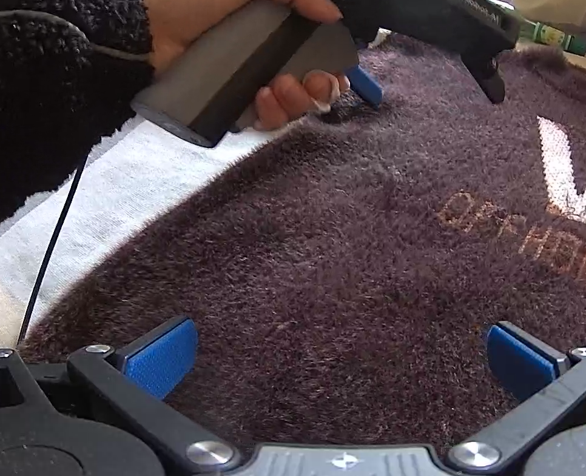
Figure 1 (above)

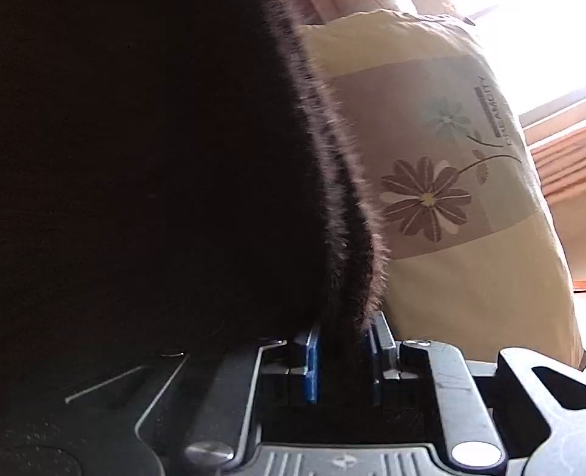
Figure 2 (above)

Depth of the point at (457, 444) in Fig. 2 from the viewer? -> 0.064m
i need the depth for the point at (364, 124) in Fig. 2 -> 0.524m
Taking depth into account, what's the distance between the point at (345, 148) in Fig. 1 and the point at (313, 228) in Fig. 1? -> 0.086m
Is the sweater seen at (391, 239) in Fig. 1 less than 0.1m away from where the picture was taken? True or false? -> False
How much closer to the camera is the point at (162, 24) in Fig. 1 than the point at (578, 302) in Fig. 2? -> 1.134m
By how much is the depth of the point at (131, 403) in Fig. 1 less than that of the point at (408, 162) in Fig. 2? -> 0.441m
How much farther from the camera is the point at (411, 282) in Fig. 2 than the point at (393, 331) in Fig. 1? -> 0.299m
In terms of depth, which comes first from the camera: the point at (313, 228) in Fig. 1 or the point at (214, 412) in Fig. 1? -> The point at (214, 412) in Fig. 1
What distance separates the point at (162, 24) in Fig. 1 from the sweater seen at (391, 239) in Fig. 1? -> 0.174m
